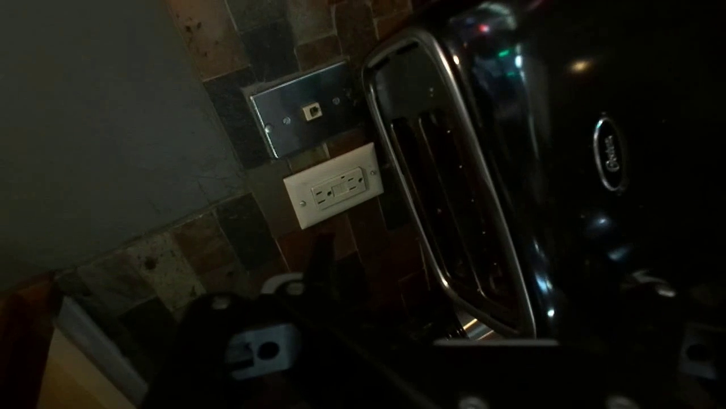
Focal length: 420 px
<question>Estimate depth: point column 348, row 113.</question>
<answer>I'd say 48.7 cm.</answer>
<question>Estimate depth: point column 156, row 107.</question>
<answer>I'd say 40.2 cm.</answer>
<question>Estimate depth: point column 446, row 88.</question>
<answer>I'd say 22.7 cm.</answer>
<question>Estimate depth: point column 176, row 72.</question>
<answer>I'd say 39.7 cm.</answer>
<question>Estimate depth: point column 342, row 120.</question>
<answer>I'd say 48.7 cm.</answer>
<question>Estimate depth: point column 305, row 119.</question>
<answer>I'd say 46.6 cm.</answer>
